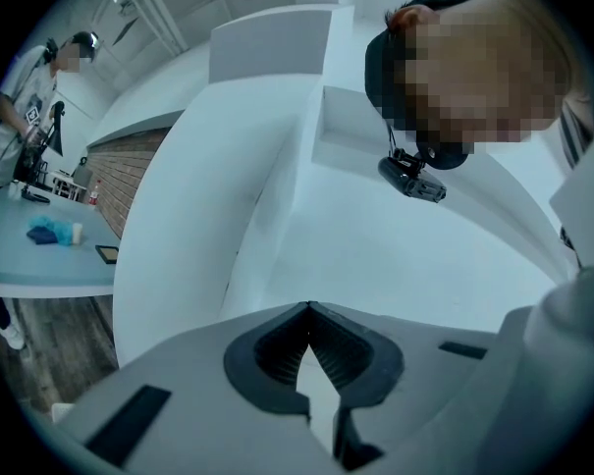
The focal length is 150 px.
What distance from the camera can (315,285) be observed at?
372 mm

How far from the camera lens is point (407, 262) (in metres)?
0.34

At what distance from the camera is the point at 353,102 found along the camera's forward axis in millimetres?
269

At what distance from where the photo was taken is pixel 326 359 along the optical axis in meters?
0.08

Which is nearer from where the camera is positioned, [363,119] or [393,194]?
[363,119]

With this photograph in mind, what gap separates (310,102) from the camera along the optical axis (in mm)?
248

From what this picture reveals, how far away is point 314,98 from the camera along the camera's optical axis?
0.25 metres

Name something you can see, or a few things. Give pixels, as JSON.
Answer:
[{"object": "brick wall", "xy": [126, 174]}, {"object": "pale table", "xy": [37, 262]}, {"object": "smooth curved white wall", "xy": [224, 179]}]

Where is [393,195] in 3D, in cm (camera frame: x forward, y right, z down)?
(36.9, 27.5, -11.9)

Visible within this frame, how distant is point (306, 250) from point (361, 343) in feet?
1.08

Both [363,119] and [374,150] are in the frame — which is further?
[374,150]

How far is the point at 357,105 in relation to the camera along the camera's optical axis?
0.899ft

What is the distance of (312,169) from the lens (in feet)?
1.33

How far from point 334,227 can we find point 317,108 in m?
0.31

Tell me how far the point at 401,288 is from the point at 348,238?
200mm

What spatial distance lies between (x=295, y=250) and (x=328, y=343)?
1.019 feet

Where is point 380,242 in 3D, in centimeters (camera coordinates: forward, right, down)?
(36.0, 22.1, 1.5)
